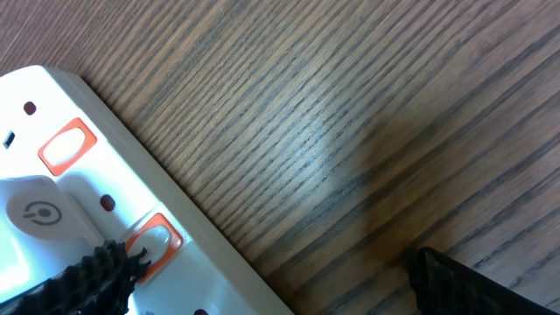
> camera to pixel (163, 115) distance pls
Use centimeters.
12.8 cm
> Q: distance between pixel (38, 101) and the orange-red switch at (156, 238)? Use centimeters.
7.9 cm
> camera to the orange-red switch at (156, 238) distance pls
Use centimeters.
10.4 cm
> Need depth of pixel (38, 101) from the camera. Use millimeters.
119 mm
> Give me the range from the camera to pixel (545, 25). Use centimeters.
9.0 cm
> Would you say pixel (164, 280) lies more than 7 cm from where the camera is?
yes
